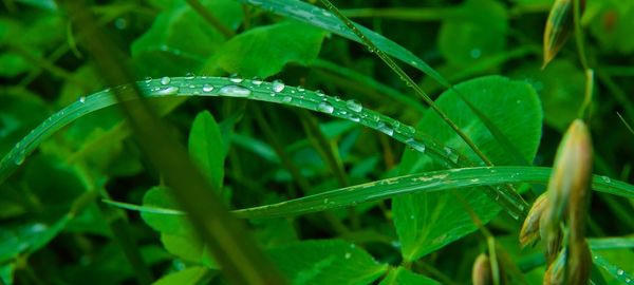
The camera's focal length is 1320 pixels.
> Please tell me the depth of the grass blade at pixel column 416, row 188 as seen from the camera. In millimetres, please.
220 mm
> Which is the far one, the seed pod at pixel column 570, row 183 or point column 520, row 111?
point column 520, row 111
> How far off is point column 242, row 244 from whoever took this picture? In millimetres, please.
154 mm
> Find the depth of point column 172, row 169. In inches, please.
5.8 in
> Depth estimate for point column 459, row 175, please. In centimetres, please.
22.0 cm
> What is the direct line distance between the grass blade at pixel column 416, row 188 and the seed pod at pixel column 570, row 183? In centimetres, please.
4.6 cm
